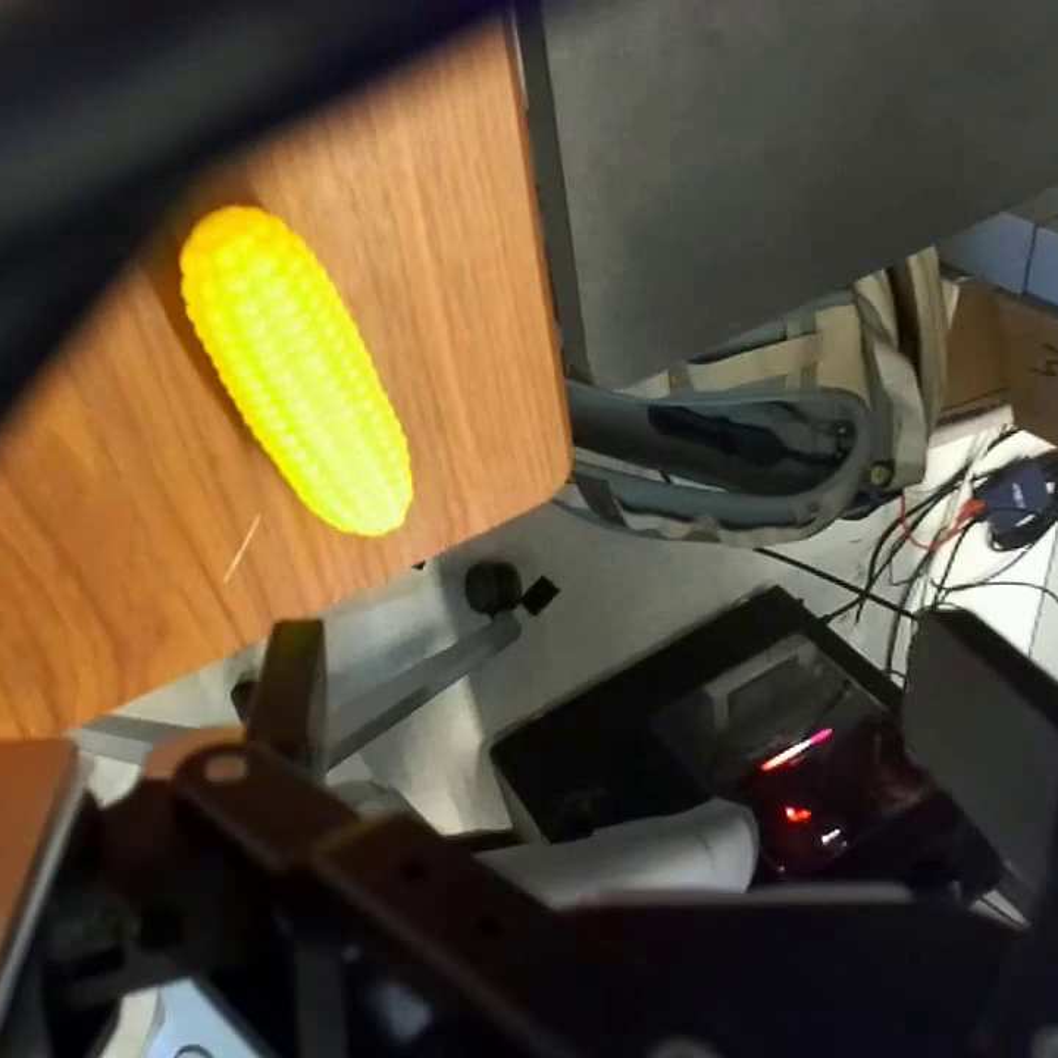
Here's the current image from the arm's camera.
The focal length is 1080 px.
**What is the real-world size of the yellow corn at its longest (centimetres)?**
About 8.9 cm.

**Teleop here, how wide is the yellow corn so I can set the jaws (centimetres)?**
3.3 cm, roughly.

